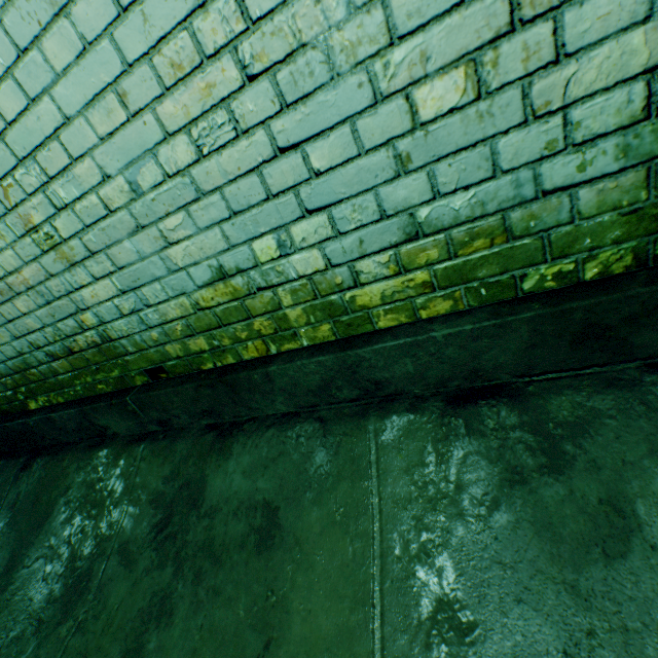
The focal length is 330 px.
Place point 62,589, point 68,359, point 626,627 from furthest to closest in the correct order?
1. point 68,359
2. point 62,589
3. point 626,627

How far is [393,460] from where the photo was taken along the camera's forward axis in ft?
3.52

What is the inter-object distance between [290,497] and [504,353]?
34.6 inches

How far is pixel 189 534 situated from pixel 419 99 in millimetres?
1663

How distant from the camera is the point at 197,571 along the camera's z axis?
47.4 inches

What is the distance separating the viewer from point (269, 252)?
3.76 ft

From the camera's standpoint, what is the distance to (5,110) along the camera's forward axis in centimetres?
110

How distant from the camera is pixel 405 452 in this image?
1.06 metres

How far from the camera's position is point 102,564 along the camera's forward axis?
143cm

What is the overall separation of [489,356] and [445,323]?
0.17 m

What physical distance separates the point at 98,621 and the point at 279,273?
1503 millimetres

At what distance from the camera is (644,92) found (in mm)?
711

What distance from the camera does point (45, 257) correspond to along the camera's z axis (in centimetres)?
142

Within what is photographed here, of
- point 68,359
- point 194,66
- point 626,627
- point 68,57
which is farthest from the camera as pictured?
point 68,359

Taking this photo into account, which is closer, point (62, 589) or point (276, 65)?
point (276, 65)

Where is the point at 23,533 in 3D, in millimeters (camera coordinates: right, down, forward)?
(-1691, 1128, 1818)

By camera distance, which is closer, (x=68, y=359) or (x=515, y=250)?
(x=515, y=250)

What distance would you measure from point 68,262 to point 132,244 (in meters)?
0.38

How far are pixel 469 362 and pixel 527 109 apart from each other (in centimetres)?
69

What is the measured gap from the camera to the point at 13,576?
1.65 metres

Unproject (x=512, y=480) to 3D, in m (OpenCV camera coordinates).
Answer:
(0.50, 0.42, 0.90)

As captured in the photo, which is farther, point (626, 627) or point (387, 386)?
point (387, 386)

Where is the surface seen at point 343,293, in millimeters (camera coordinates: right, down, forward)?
(53, -125, 1161)
